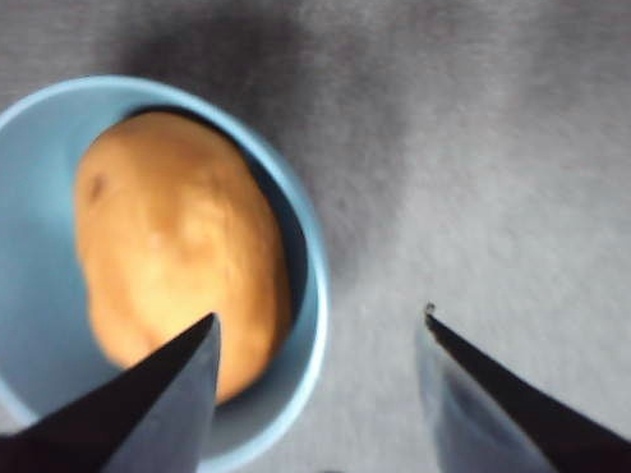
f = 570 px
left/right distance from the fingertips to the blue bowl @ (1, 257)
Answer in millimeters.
About 105 mm to the left.
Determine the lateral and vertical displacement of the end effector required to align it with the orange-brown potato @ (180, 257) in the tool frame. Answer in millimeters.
Go 41 mm to the left and 2 mm up.
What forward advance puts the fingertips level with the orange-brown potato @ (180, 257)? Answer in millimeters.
33 mm in the pointing direction.
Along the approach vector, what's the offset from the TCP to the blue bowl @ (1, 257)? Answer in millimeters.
About 56 mm along the axis.
